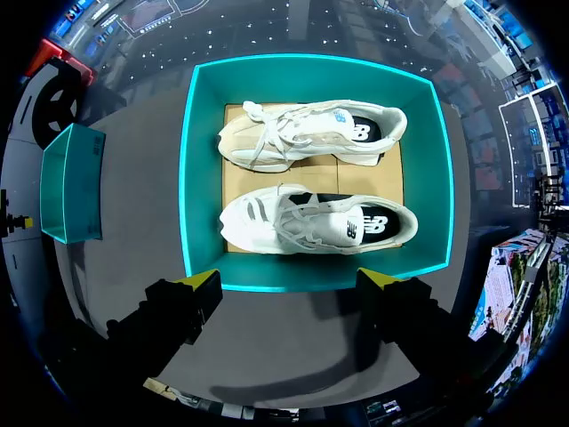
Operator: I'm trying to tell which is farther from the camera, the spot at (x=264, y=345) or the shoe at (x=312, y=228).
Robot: the spot at (x=264, y=345)
